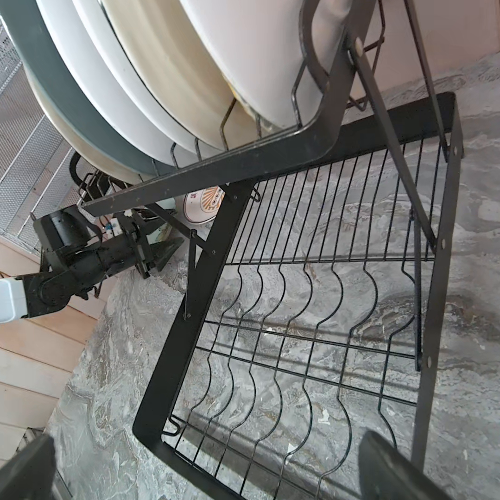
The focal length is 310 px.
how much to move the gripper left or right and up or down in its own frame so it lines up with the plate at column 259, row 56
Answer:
Right: 2.5 centimetres / up: 10.5 centimetres
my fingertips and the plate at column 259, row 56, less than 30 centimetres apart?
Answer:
Yes
